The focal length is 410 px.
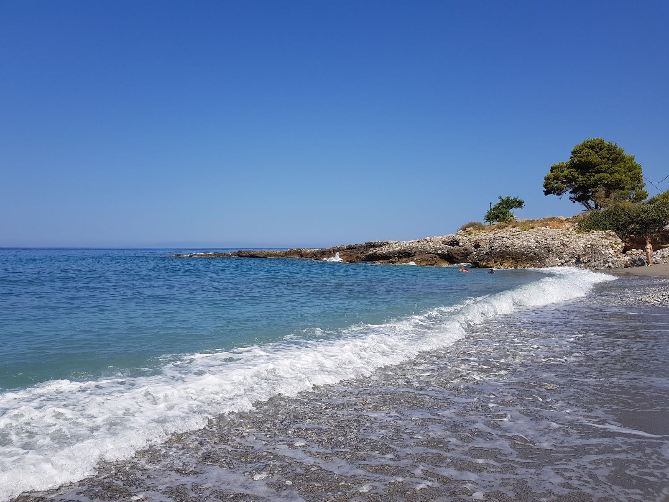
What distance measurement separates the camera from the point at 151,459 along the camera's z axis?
355 cm

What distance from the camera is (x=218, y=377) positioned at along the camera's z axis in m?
5.57

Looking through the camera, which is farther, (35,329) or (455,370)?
(35,329)

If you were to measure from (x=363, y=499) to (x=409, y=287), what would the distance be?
1674 cm

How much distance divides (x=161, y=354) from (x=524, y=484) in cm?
580

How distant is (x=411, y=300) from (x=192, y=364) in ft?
31.1

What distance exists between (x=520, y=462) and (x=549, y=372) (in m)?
3.06

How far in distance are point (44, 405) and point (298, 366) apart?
3200mm

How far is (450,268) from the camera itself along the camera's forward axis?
36125 millimetres

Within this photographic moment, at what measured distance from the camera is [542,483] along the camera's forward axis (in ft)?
9.98

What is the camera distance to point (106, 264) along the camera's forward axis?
3809 centimetres

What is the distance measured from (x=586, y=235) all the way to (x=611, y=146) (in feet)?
63.7

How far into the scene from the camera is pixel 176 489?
304 cm

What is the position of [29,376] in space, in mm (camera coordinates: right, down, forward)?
(-4243, 1748, 5719)

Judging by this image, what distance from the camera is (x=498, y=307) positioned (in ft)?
42.3

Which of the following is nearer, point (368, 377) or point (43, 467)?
point (43, 467)

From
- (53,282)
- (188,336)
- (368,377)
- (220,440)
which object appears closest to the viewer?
(220,440)

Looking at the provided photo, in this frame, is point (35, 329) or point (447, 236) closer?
point (35, 329)

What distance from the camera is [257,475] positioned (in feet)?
10.6

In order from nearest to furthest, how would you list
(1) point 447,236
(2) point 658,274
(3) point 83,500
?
(3) point 83,500
(2) point 658,274
(1) point 447,236

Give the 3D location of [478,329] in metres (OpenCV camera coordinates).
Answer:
(3.45, 1.89, 9.84)

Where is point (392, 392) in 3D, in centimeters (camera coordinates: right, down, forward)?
(75, 183, 532)

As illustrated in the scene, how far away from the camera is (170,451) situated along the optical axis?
370 cm
